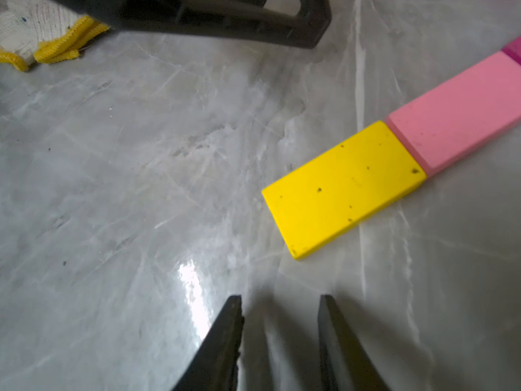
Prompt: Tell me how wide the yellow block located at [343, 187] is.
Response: The yellow block located at [343, 187]: about 3.0 centimetres.

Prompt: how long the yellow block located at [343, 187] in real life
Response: I'd put the yellow block located at [343, 187] at 6.0 centimetres.

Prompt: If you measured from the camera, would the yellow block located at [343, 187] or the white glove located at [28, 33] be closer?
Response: The yellow block, it seems.

